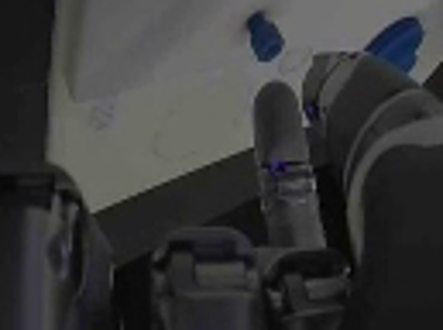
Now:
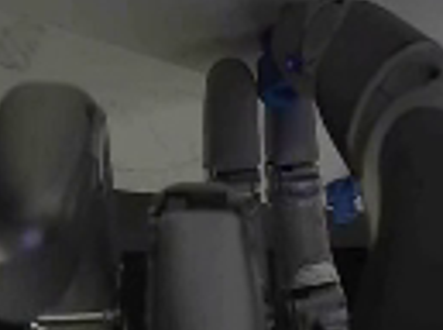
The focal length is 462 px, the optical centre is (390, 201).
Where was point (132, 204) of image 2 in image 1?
[201, 180]
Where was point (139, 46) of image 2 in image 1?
[179, 71]
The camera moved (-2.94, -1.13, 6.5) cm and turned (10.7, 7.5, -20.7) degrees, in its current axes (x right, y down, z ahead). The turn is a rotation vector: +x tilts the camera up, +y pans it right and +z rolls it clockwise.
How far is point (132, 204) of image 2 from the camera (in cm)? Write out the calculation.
Same point in image 1: (201, 180)
Lens distortion: too large to triangulate
Depth ~ 22.8 cm
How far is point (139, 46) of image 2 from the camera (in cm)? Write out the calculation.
Same point in image 1: (179, 71)
Lens distortion: too large to triangulate
Depth ~ 10.0 cm
